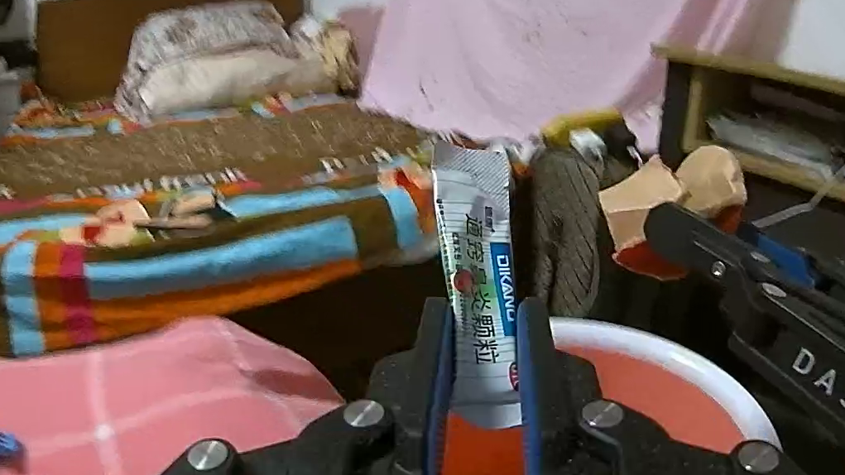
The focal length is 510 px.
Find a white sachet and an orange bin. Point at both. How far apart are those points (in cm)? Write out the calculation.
White sachet: at (480, 293), depth ≈ 12.3 cm
Orange bin: at (664, 367), depth ≈ 39.2 cm
Gap across the image ≈ 19.9 cm
Depth gap = 39.2 − 12.3 = 26.9 cm
Total distance = √(gap across the image² + depth gap²) = √(19.9² + 26.9²) = 33.5 cm
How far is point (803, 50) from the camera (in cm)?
83.7
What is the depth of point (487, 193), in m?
0.139
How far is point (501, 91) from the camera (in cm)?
147.0
